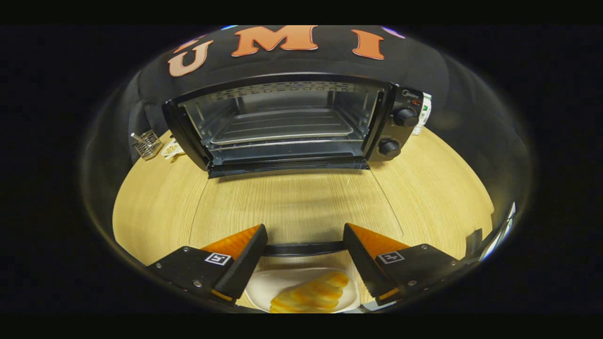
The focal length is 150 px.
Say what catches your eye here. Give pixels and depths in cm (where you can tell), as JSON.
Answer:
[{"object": "little dish", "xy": [172, 149]}, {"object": "small metal wire holder", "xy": [146, 144]}, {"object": "black toaster oven", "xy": [400, 132], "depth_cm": 19.3}, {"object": "white plate", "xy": [263, 287], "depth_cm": 12.8}]

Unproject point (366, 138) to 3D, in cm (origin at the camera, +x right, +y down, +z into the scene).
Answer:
(9.5, -6.8, 22.3)

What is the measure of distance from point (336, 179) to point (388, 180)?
0.342 feet

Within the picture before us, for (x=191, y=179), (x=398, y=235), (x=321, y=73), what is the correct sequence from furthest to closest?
(x=191, y=179) > (x=398, y=235) > (x=321, y=73)

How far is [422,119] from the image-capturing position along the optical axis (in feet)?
1.18

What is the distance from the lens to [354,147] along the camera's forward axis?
0.831ft

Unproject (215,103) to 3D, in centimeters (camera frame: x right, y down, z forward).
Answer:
(-16.9, -15.5, 22.3)

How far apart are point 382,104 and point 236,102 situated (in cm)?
34.1

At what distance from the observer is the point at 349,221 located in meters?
0.20

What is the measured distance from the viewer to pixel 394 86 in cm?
13.6

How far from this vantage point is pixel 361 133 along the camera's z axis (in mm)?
234

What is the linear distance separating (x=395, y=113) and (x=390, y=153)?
0.252 ft

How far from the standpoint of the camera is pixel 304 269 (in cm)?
15.2

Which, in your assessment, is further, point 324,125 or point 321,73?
point 324,125

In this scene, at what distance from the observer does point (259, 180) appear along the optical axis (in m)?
0.26

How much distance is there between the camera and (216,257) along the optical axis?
0.07 m

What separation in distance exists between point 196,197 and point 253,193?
11.5cm

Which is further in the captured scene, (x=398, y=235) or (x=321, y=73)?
(x=398, y=235)
